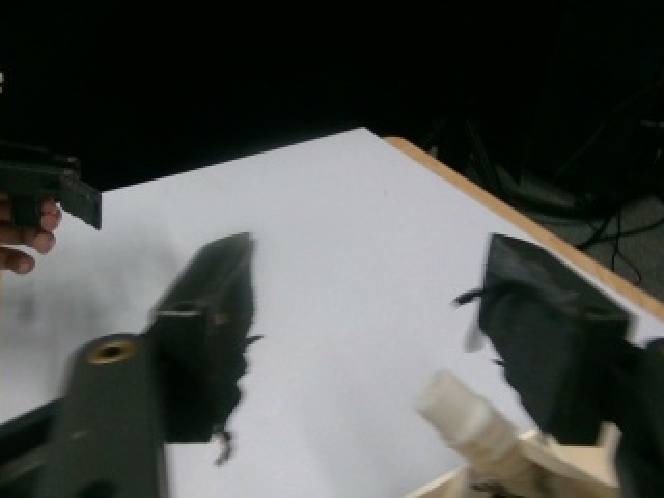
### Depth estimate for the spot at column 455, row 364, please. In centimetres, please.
34.7

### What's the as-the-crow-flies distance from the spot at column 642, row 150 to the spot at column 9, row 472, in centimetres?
191.5

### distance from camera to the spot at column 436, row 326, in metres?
0.378

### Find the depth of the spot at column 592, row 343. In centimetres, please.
6.8

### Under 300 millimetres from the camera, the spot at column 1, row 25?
No.

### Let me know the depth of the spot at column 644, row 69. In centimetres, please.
124.2

